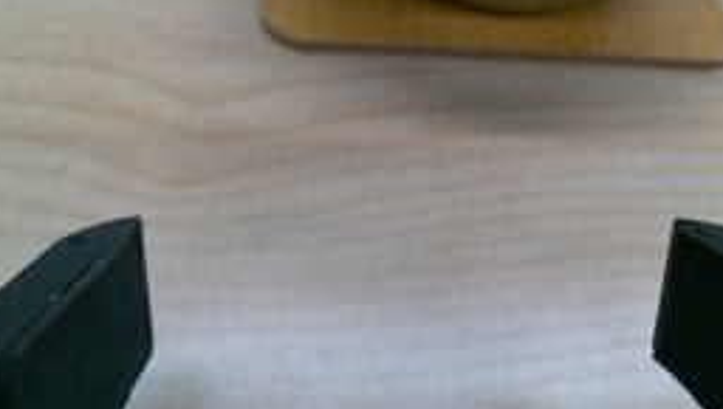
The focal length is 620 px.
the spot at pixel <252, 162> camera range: 144 millimeters
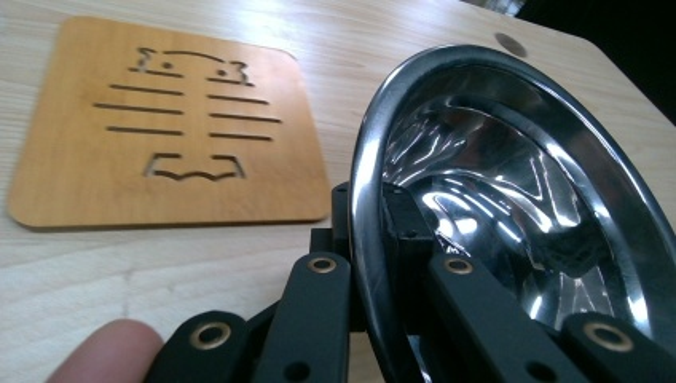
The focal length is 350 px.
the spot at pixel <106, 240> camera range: 143 millimeters
